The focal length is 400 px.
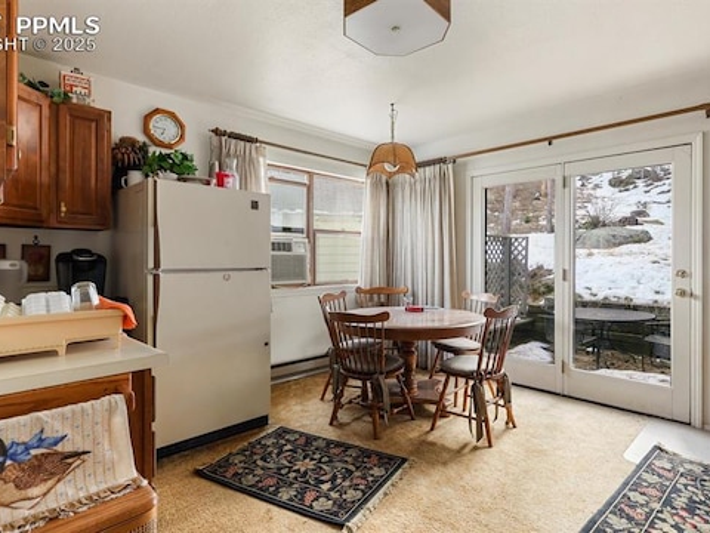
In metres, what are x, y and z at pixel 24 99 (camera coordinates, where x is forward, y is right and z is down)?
(2.34, -1.77, -0.90)

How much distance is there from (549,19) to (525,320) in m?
2.47

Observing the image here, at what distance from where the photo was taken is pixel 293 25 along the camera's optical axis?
2217 mm

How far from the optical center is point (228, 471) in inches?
91.3

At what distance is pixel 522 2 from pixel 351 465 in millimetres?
2595

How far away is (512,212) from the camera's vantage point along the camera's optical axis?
373cm

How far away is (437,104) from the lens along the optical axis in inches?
128

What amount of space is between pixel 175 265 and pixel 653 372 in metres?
3.45

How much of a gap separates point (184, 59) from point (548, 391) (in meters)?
3.76

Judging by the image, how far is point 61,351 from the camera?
1.29 m

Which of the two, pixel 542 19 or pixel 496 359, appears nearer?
pixel 542 19

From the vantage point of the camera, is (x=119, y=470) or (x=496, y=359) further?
(x=496, y=359)

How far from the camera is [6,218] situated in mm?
2384

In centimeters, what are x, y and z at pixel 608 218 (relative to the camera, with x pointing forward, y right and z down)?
(310, 205, -39)

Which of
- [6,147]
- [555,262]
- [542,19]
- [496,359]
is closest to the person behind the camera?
[6,147]

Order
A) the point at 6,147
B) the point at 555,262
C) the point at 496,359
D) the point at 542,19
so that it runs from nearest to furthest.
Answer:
the point at 6,147 < the point at 542,19 < the point at 496,359 < the point at 555,262

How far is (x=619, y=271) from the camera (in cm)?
305

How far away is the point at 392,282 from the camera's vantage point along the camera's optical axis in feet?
15.1

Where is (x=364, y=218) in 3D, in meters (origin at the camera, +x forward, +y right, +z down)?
(4.43, 0.12, -0.52)

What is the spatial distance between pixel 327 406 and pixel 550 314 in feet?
6.82

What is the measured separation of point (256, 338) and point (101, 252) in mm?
1258

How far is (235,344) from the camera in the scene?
280 centimetres

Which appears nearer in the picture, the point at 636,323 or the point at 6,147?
the point at 6,147
